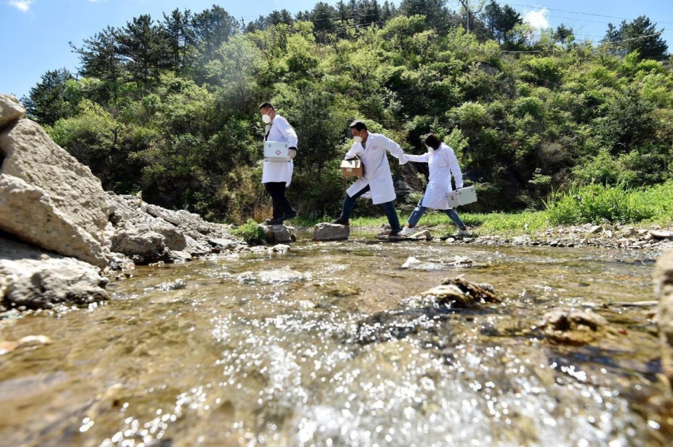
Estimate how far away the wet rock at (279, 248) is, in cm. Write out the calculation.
Edge pixels: (270, 248), (289, 249)
Physical size ≈ 32.9 cm
Apparent size = √((289 − 270)² + (249 − 248)²) = 19 px
Focal length ≈ 320 px
Depth = focal length × physical size / apparent size = 320 × 32.9 / 19 = 554.1 cm
